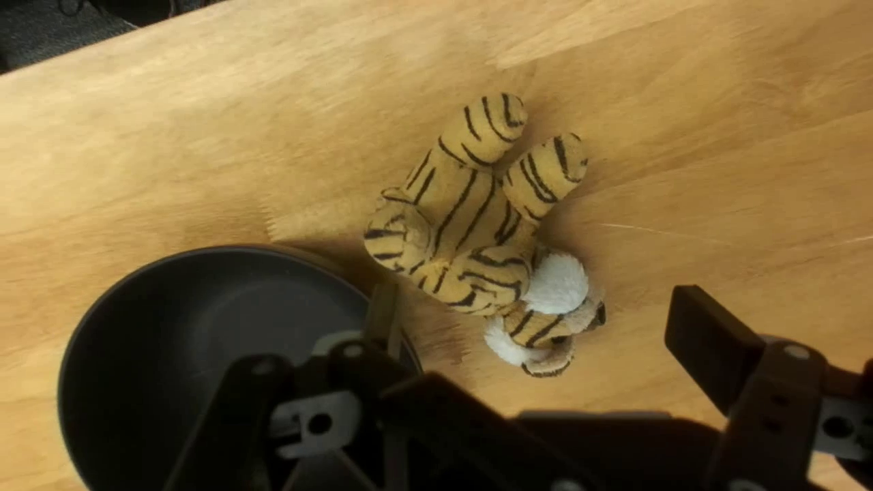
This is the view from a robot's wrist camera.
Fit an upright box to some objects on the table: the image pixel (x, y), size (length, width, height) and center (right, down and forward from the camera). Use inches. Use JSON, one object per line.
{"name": "tiger plush toy", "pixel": [464, 232], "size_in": [4.7, 3.5, 3.8], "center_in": [1.5, -0.1, 9.1]}

